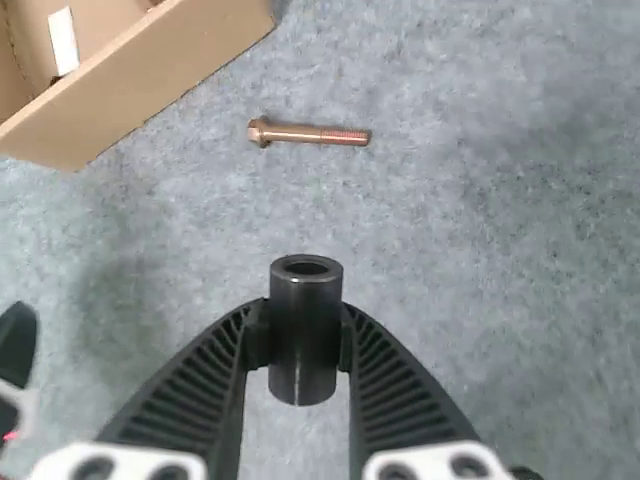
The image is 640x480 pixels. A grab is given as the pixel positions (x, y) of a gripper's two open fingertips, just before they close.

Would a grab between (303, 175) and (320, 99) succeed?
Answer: Yes

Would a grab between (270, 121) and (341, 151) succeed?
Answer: No

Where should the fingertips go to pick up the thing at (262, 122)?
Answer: [[293, 177], [301, 93]]

